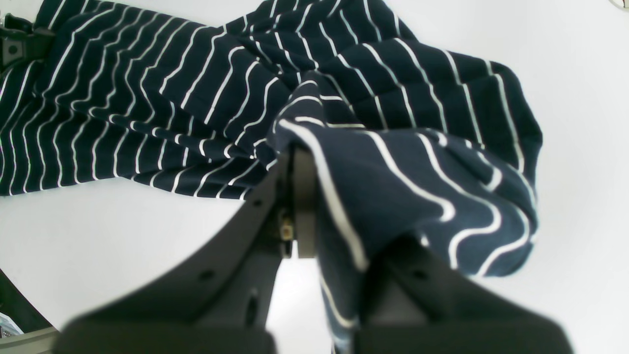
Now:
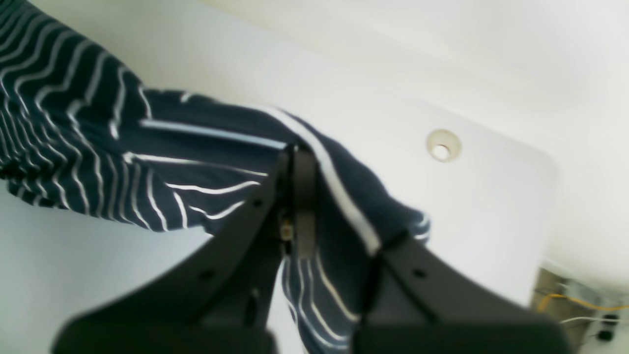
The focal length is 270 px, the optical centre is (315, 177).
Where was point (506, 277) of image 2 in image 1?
out of view
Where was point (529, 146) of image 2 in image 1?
out of view
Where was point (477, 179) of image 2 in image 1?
out of view
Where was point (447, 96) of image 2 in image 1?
out of view
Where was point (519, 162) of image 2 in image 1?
out of view
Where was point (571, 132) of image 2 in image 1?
out of view
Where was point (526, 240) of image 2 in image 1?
out of view
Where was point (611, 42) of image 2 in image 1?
out of view
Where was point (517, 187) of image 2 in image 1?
out of view
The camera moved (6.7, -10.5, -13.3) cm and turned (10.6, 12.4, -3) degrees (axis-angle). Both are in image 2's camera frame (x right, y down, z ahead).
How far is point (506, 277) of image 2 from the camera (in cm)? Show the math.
Match in image 1: out of view, so can't triangulate
Depth by eye ~ 46.3 cm
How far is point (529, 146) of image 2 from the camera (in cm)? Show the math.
Match in image 1: out of view, so can't triangulate
Depth by eye ~ 53.7 cm
